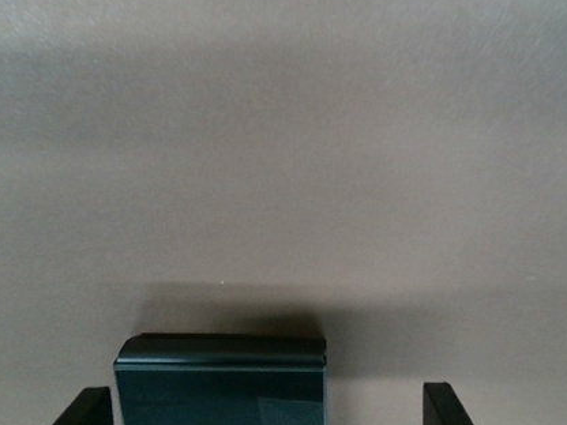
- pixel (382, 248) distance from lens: 17.3 cm
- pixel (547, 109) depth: 15.4 cm
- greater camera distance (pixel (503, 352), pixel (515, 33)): pixel (503, 352)
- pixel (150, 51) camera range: 15.9 cm
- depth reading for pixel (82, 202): 17.6 cm
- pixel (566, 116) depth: 15.4 cm
